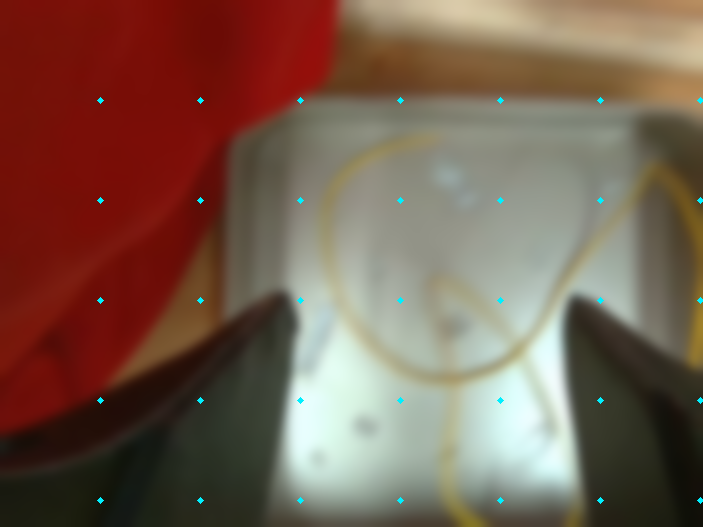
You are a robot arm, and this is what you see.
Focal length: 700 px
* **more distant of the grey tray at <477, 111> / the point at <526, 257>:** point at <526, 257>
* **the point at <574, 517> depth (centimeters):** 30.6
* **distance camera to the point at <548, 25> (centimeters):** 25.4
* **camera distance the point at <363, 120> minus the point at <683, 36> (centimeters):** 4.0
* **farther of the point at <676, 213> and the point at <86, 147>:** point at <676, 213>
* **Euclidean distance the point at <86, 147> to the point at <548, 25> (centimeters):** 18.0
